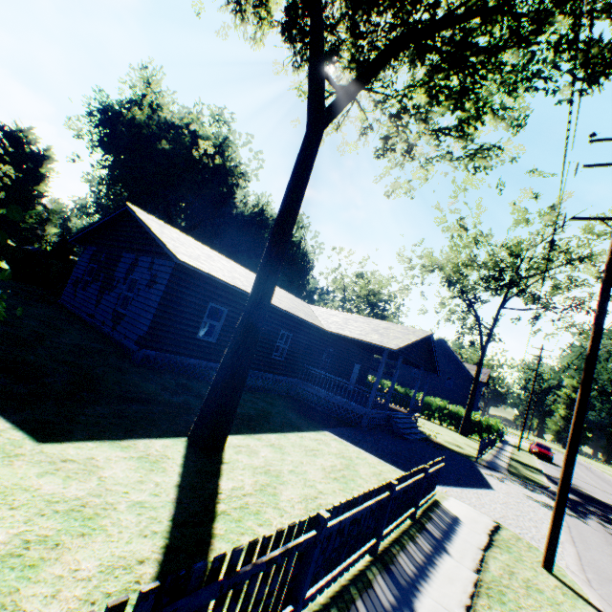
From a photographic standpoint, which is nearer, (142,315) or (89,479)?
(89,479)

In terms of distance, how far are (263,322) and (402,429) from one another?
13970 millimetres

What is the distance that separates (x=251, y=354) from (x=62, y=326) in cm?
877

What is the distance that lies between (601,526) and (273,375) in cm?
1581

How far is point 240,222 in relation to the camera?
166ft

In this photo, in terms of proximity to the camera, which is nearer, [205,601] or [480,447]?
[205,601]

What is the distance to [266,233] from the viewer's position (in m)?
49.0

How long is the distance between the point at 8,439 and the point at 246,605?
503 cm

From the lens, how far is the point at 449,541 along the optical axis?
668 centimetres

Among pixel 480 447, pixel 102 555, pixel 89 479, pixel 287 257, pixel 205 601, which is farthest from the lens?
pixel 287 257

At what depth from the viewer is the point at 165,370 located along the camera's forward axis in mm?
12070

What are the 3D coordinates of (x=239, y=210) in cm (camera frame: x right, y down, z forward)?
(-1077, -1542, 4959)

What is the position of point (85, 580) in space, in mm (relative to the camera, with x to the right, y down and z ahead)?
(-2309, 2880, 3205)

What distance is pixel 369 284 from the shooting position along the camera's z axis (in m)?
62.7

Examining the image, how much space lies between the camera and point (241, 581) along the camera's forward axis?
2570 millimetres

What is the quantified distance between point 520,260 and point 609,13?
22.7m

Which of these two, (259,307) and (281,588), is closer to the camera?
(281,588)

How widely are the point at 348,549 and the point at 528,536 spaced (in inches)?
305

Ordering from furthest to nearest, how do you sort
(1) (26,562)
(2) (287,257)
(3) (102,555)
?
(2) (287,257)
(3) (102,555)
(1) (26,562)

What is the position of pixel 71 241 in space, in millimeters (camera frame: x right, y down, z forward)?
(-13701, -3767, 17859)

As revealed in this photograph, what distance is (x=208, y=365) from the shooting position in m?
13.7

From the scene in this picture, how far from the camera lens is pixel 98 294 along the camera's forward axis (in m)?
14.6

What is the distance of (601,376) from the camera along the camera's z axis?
190 ft
